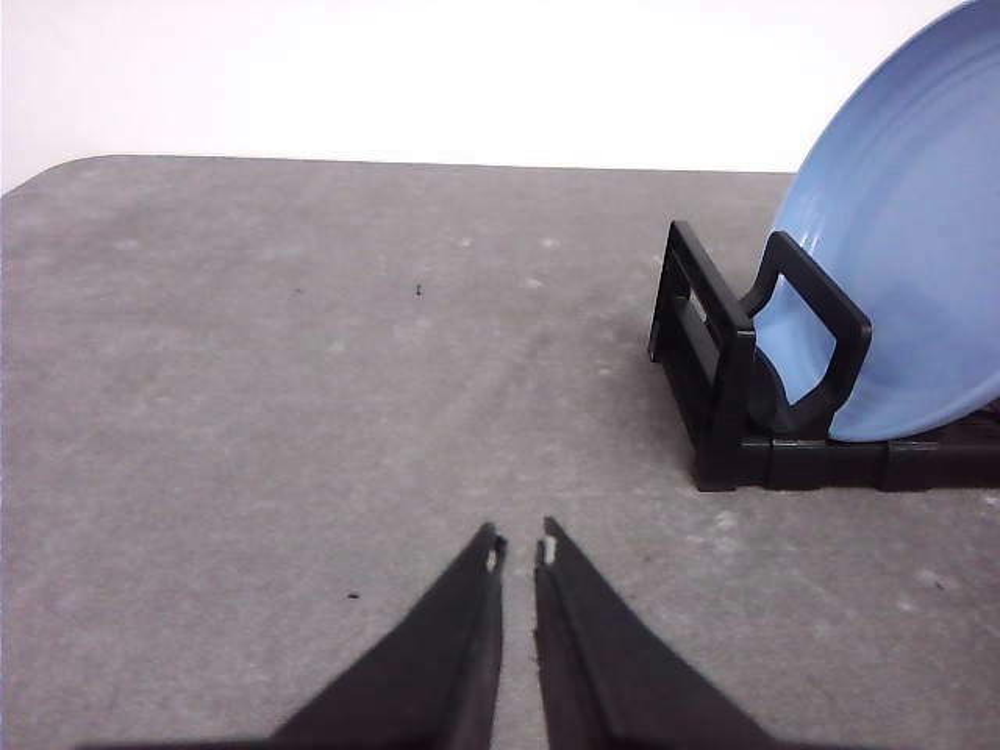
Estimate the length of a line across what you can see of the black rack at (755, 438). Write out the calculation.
Physical size ≈ 9.4 cm
Edge pixels: (824, 272), (824, 485)
Size in the image = 485 - 272 = 213 px
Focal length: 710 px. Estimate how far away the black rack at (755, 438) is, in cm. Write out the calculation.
Distance = focal length · physical size / size in the image = 710 · 9.4 / 213 = 31.3 cm
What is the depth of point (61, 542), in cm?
27.1
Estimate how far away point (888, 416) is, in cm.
29.5
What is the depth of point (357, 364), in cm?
38.6
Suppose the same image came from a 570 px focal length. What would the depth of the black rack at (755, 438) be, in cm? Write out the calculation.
Distance = focal length · physical size / size in the image = 570 · 9.4 / 213 = 25.2 cm
